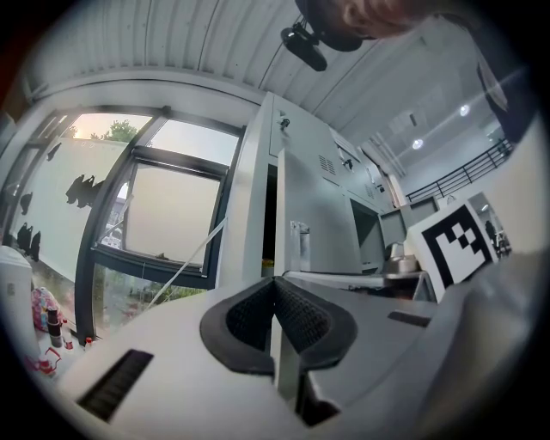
Please determine whether pixel (x=223, y=155) is closer to the camera than pixel (x=284, y=327). Return a boolean.

False

Any idea how far pixel (x=223, y=155) is from pixel (x=233, y=133)? Measure in centimeters.

36.5 cm.

Is pixel (x=355, y=174) at less than 97 cm from the camera? Return a boolean.

True

Pixel (x=233, y=133) is how far from the camera? Measure in centimeters.

127.7 cm.

Let me know the depth of pixel (x=286, y=138). Measure in centimeters.

34.4 cm.

Depth estimate for pixel (x=251, y=184), please. Measure in centimeters.

23.7 cm.

